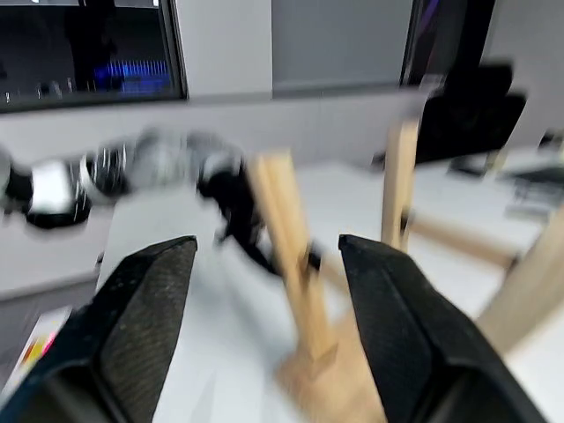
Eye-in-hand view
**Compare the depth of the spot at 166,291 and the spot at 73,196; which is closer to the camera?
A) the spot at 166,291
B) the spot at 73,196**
A

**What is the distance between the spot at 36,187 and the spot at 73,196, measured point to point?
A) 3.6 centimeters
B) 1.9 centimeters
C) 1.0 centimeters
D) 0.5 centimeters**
A

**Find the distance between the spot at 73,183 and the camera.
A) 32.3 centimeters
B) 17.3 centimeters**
A

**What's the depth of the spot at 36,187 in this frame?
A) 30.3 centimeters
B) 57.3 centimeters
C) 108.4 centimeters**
A

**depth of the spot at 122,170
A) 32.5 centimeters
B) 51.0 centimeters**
A

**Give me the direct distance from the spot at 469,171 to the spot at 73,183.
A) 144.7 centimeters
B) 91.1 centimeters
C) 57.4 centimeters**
B

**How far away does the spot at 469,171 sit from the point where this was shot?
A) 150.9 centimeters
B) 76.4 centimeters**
B

